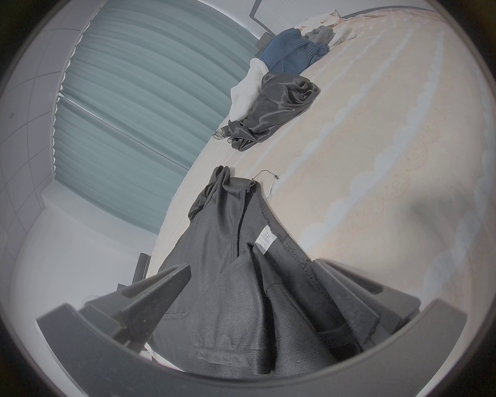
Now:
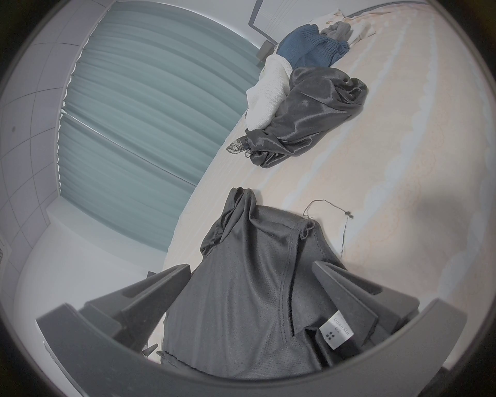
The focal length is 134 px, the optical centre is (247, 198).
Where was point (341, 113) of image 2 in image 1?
[290, 111]
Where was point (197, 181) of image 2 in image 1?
[189, 164]
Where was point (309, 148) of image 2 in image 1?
[269, 136]
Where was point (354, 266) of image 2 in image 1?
[273, 206]
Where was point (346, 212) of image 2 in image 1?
[275, 176]
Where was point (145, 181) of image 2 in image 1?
[139, 164]
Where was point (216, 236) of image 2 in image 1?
[201, 203]
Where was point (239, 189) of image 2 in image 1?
[220, 167]
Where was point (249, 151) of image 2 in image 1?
[231, 138]
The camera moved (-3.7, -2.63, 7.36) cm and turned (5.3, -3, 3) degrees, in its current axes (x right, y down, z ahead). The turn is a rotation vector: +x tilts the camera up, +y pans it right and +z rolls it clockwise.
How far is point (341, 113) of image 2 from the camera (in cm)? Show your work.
In image 1: (290, 111)
Lens distortion: too large to triangulate
Depth by eye ≈ 11.8 cm
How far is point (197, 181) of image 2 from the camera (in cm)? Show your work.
In image 1: (189, 164)
Lens distortion: small
With the camera's turn undone = (189, 164) rotated by (-5.3, 3, -3) degrees = (197, 180)
Shift in y = 180 − 181 = -1 px, too small to triangulate
Depth by eye ≈ 161.1 cm
